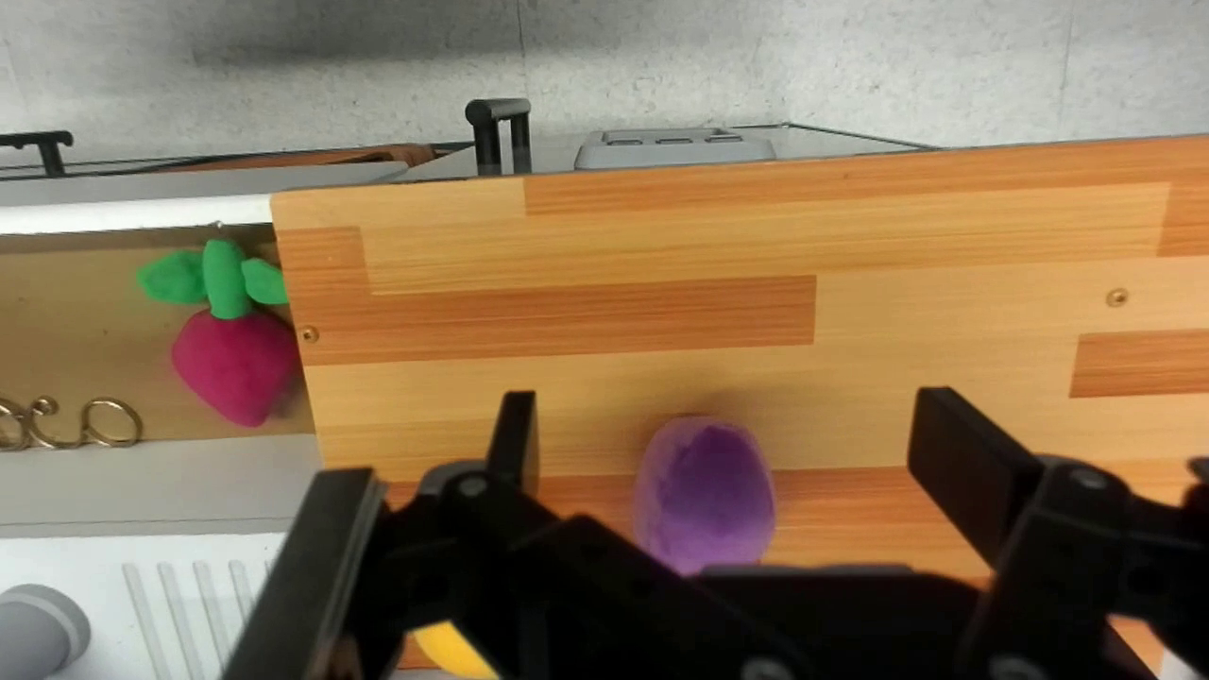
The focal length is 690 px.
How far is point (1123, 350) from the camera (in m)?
0.302
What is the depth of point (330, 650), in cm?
8.1
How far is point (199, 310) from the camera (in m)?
0.393
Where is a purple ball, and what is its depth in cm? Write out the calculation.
Pixel: (715, 501)
Edges: (633, 495), (774, 495)
Size in the image = 774 - 633 = 141 px
Real size ≈ 5.9 cm
Distance = focal length · real size / size in the image = 690 · 5.9 / 141 = 28.9 cm
